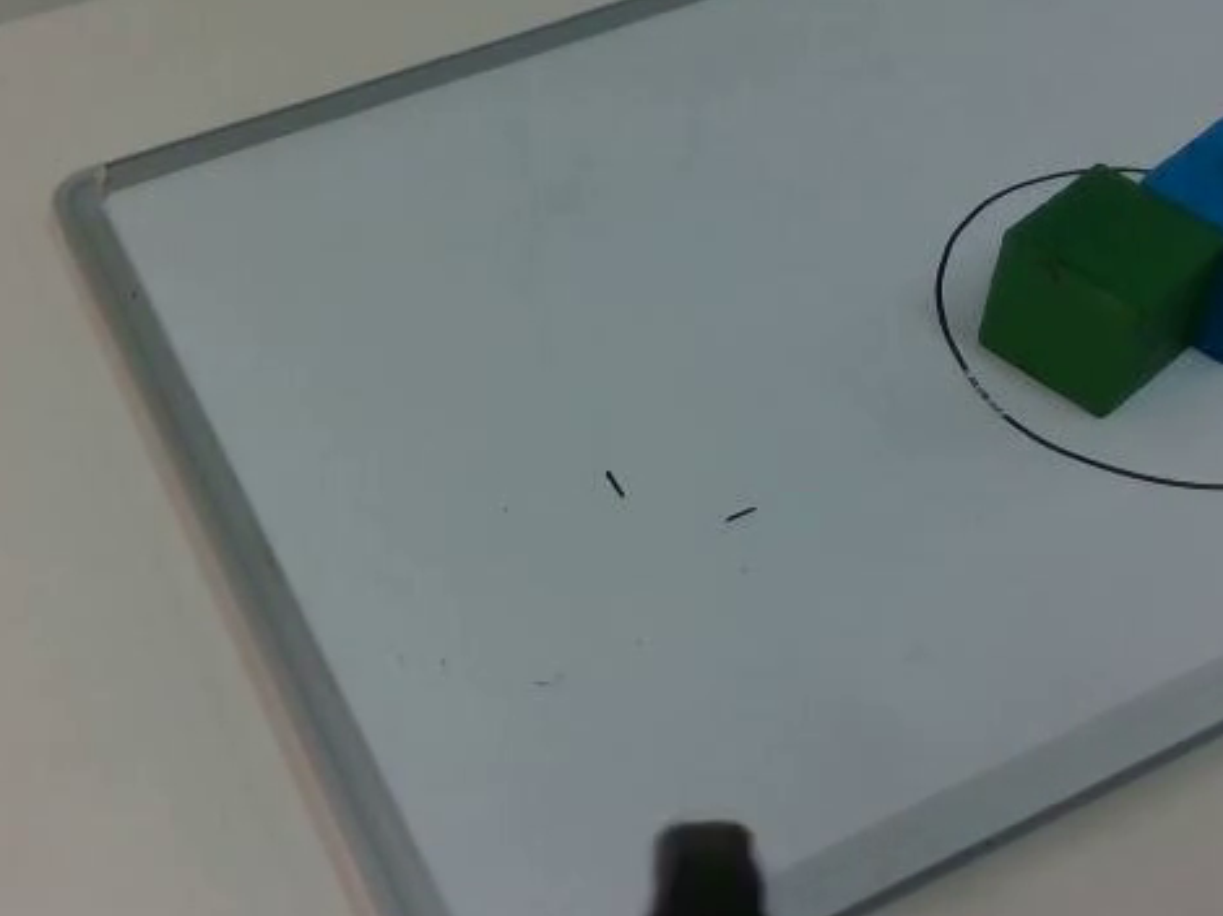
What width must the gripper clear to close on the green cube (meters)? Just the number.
0.070

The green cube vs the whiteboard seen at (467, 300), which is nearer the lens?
green cube

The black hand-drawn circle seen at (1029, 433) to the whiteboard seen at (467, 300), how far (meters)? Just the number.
0.197

